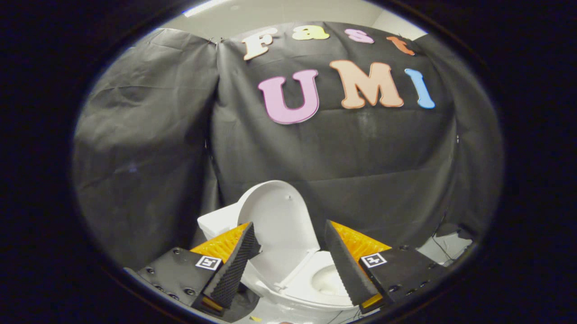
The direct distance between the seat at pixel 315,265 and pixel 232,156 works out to 73.3 cm.
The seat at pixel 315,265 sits 41.6 cm from the camera.
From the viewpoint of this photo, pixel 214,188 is 74.6 cm away.
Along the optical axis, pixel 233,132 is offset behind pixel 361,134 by 12.7 cm.
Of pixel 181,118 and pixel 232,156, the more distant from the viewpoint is pixel 232,156.
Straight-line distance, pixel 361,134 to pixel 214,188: 84.6 cm.
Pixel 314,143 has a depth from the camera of 70.1 cm.
